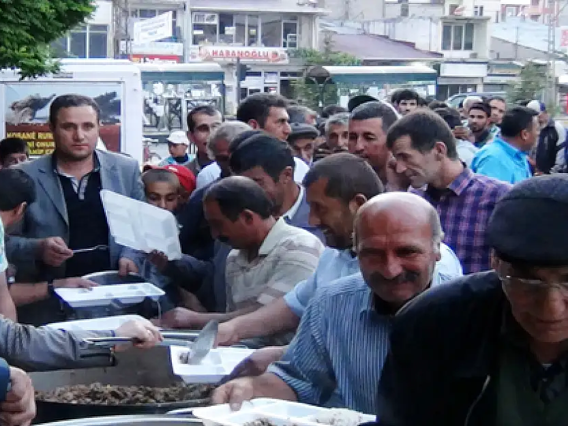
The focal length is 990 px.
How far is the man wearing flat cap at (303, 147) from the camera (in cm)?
814.8
